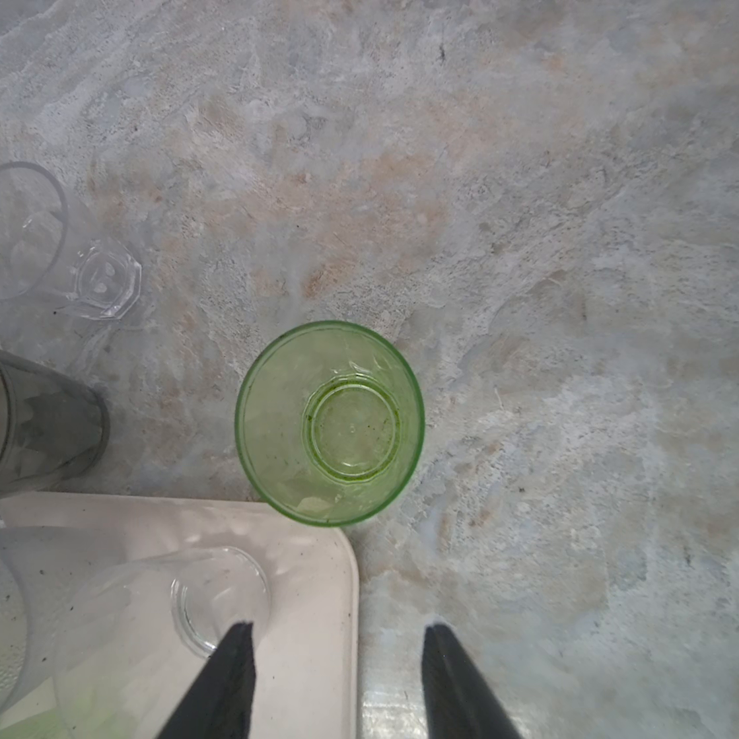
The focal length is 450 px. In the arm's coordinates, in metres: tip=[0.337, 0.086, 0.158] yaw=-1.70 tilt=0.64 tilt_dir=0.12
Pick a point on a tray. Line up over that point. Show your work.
Tray: pixel (304, 656)
Spot straight below the gripper: (383, 538)
Offset right in the picture ~ -0.042 m
Offset up in the picture ~ -0.057 m
Picture right, in the arm's axes = (cos(yaw), sin(yaw)) = (cos(-1.70), sin(-1.70)) = (-0.129, -0.992)
Picture up, in the arm's axes = (-sin(yaw), cos(yaw)) = (0.992, -0.129)
Move = offset right * picture right + offset up * picture up = -0.042 * (-0.129, -0.992) + (-0.057) * (0.992, -0.129) = (-0.051, 0.049) m
Goal = tip + move = (0.337, 0.086) + (-0.051, 0.049) = (0.286, 0.135) m
Distance to move = sqrt((-0.051)**2 + 0.049**2) = 0.071 m
Lined up already (within 0.02 m)? 0.071 >= 0.02, so no
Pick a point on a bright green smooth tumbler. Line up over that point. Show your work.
Bright green smooth tumbler: pixel (330, 408)
Spot straight below the gripper: (383, 538)
Offset right in the picture ~ -0.029 m
Offset up in the picture ~ 0.066 m
Picture right, in the arm's axes = (cos(yaw), sin(yaw)) = (cos(-1.70), sin(-1.70)) = (-0.129, -0.992)
Picture up, in the arm's axes = (-sin(yaw), cos(yaw)) = (0.992, -0.129)
Move = offset right * picture right + offset up * picture up = -0.029 * (-0.129, -0.992) + 0.066 * (0.992, -0.129) = (0.069, 0.020) m
Goal = tip + move = (0.337, 0.086) + (0.069, 0.020) = (0.406, 0.106) m
Distance to move = sqrt(0.069**2 + 0.020**2) = 0.072 m
Lined up already (within 0.02 m)? 0.072 >= 0.02, so no
